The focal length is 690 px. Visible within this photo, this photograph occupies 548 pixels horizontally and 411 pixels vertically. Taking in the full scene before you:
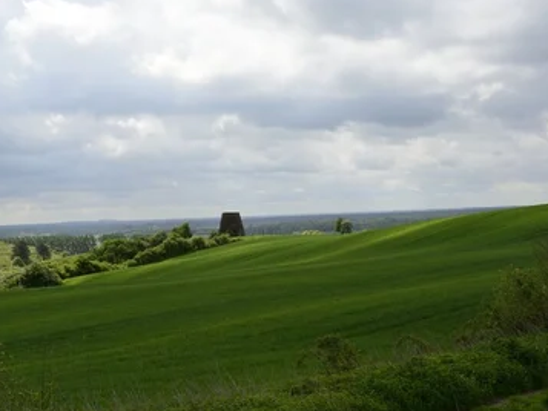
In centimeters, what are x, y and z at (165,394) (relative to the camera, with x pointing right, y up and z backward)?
(-338, -590, -2109)

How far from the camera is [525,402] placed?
53.0ft

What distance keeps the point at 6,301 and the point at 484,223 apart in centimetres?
5368

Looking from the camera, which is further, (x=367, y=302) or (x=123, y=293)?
(x=123, y=293)

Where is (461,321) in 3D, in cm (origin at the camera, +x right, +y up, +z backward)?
(944, -591, -3593)

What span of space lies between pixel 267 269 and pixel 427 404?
172 ft

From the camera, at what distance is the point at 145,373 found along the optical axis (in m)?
28.9

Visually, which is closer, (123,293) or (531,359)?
(531,359)

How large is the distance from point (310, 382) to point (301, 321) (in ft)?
69.3

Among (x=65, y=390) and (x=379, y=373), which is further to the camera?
(x=65, y=390)

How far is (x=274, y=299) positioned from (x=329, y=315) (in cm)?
970

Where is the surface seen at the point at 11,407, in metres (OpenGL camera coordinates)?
(-4.75, -3.67, -12.04)

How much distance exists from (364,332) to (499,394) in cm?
1810

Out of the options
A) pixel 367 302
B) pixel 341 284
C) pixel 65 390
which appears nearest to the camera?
pixel 65 390

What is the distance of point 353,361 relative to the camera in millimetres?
21103

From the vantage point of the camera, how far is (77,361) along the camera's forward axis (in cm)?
3250

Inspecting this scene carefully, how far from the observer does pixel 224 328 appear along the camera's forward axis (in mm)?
38344

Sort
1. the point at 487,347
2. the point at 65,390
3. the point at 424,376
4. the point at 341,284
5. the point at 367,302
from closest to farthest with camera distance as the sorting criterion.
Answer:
the point at 424,376
the point at 487,347
the point at 65,390
the point at 367,302
the point at 341,284

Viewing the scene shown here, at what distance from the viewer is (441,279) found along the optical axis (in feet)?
164

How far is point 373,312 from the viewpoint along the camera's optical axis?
39.2 meters

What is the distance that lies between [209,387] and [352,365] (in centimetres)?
442

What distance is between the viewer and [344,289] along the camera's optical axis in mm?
50804

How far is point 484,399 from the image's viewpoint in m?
17.0
